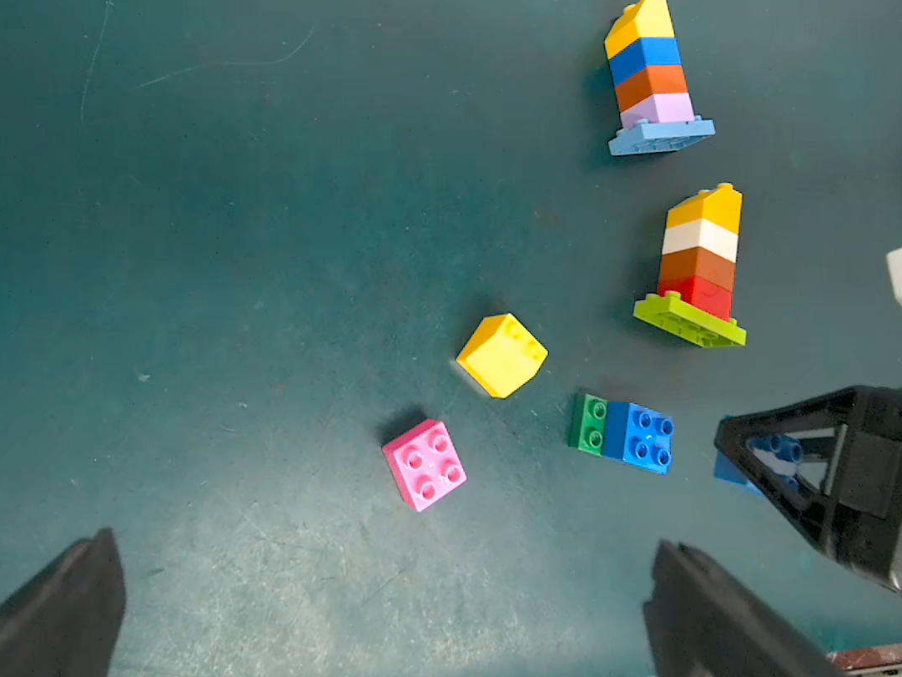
Query: Estimate the pink square lego brick at pixel (420,455)'s real width, not how big it looks in the image.
(A) 0.23 m
(B) 0.12 m
(C) 0.06 m
(D) 0.03 m
Result: (D)
